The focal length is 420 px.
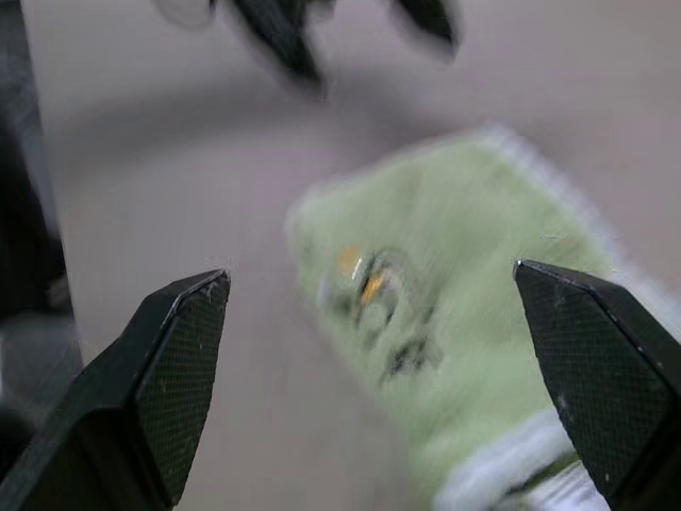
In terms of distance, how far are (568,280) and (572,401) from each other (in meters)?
0.023

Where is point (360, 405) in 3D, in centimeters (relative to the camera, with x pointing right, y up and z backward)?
(1.0, -5.9, -16.4)

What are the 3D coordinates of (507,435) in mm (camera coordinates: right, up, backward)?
(62, -65, -150)

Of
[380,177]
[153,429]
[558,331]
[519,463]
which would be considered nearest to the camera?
[153,429]

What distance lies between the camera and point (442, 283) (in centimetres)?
19.3

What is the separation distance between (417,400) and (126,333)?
4.86 inches

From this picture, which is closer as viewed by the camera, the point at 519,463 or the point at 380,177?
the point at 519,463

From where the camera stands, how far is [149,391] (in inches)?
2.41

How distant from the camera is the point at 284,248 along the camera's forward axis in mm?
213

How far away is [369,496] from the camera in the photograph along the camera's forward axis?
5.69 inches

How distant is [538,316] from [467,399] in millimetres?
79

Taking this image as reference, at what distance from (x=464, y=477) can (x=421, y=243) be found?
0.104 metres

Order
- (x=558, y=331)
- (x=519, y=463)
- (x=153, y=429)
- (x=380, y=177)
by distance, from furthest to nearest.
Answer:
(x=380, y=177), (x=519, y=463), (x=558, y=331), (x=153, y=429)

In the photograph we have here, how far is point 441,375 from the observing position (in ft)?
0.551

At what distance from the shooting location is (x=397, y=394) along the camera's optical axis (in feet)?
0.543

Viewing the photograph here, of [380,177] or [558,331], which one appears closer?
[558,331]

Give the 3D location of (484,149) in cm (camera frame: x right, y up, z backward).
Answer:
(8.5, 6.1, -23.8)

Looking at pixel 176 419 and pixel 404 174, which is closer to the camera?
pixel 176 419

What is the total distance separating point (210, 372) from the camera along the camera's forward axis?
0.288ft

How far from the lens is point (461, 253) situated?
20.3 centimetres

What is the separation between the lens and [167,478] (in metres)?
0.066
